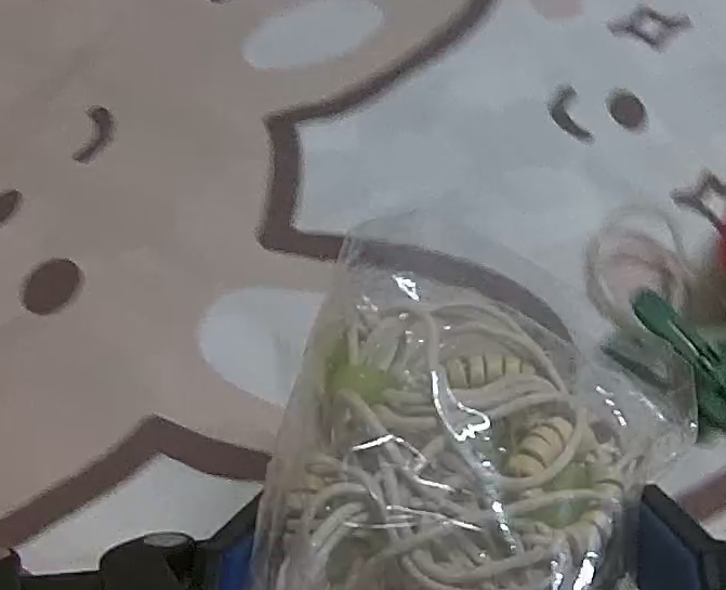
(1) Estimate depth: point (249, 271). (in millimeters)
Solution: 285 millimeters
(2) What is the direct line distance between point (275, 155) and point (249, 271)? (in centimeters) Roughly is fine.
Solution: 6 centimeters
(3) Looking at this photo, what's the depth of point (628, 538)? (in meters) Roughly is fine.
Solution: 0.12 meters
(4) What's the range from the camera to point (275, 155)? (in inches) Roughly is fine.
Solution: 13 inches
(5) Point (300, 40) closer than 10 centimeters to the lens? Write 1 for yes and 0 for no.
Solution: 0
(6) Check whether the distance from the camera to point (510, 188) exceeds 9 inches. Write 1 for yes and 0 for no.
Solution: 1
